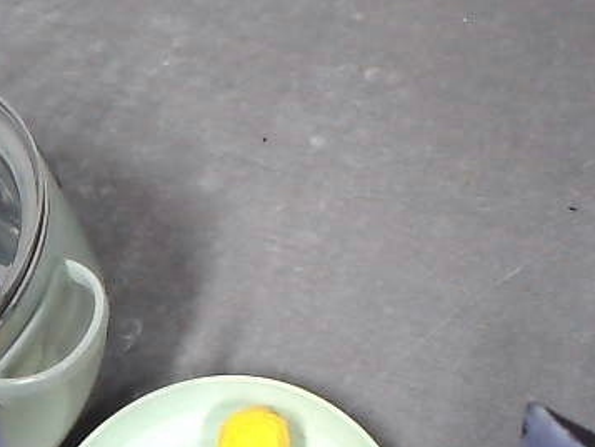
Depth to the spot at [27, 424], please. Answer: 35.2 cm
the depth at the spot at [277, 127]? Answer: 57.8 cm
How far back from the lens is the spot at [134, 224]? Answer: 52.3 cm
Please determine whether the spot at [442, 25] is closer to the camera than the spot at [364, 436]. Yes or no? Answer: No
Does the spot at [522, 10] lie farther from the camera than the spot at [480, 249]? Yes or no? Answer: Yes
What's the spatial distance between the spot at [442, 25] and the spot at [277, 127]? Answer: 17.6 cm
